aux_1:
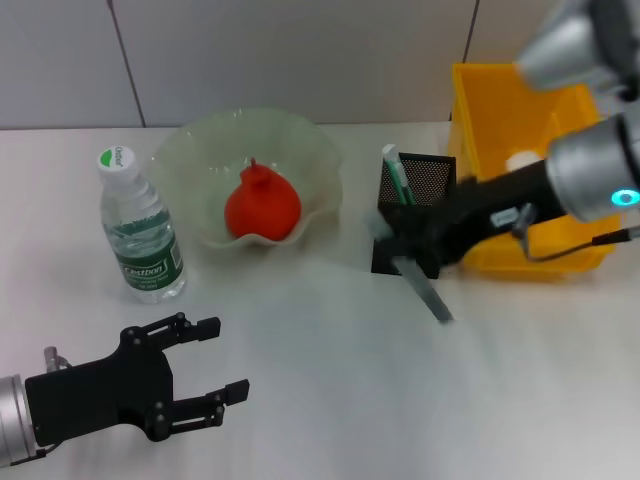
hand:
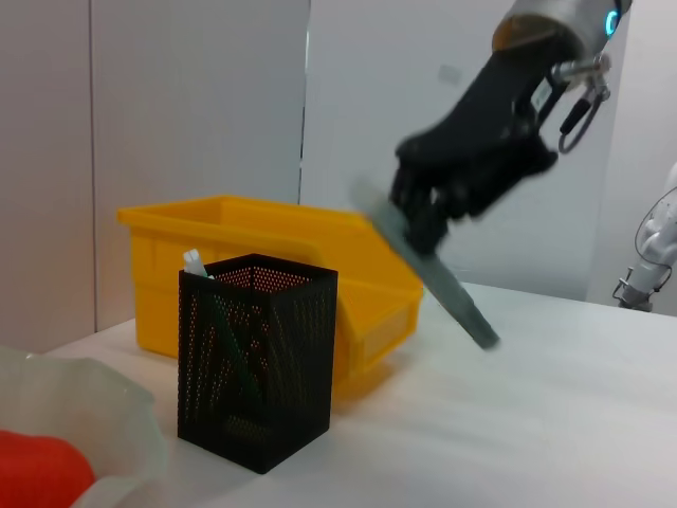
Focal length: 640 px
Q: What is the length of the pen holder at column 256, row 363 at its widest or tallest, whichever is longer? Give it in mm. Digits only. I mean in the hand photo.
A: 139
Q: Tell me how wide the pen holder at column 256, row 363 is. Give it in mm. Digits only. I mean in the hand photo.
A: 96
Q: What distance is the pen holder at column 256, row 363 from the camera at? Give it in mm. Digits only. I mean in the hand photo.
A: 364
